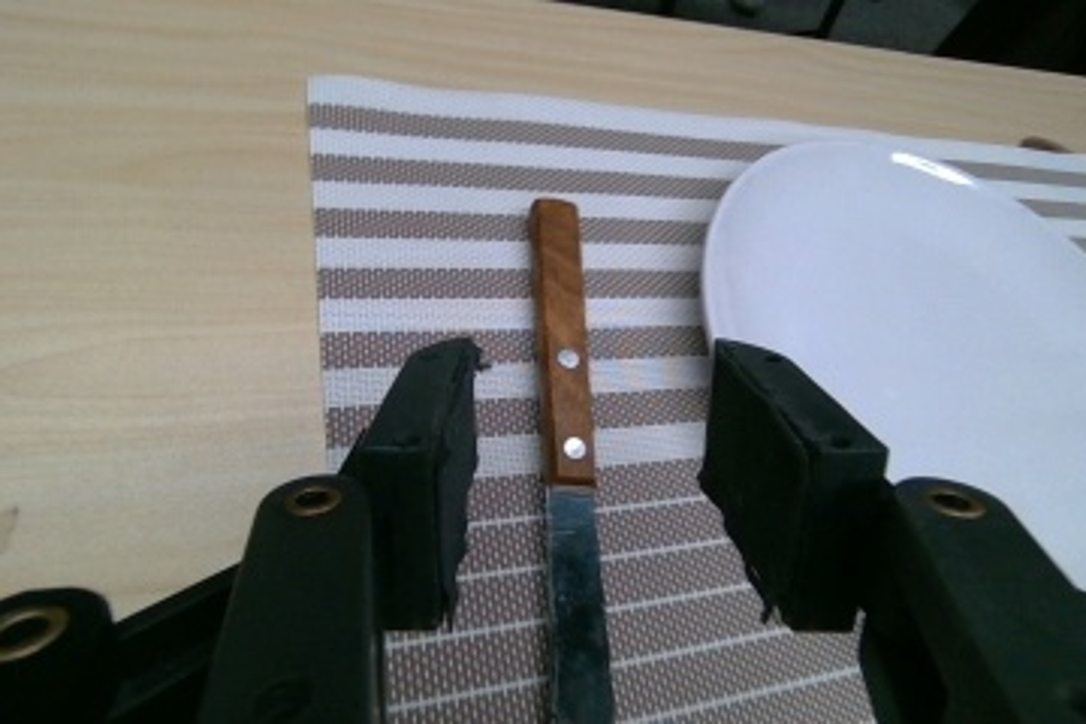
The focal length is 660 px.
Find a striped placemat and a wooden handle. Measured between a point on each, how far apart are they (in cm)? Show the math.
Striped placemat: at (435, 158), depth: about 22.6 cm
Wooden handle: at (556, 218), depth: about 21.4 cm
Offset in the image plane: about 4.7 cm
Depth offset = 22.6 - 21.4 = 1.2 cm
Straight-line distance = sqrt(offset in the image plane^2 + depth offset^2) = sqrt(4.7^2 + 1.2^2) = 4.9 cm
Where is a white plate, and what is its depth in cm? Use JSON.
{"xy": [888, 273], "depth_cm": 24.9}
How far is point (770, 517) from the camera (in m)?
0.082
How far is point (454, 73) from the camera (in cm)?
25.0
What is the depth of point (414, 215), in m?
0.210
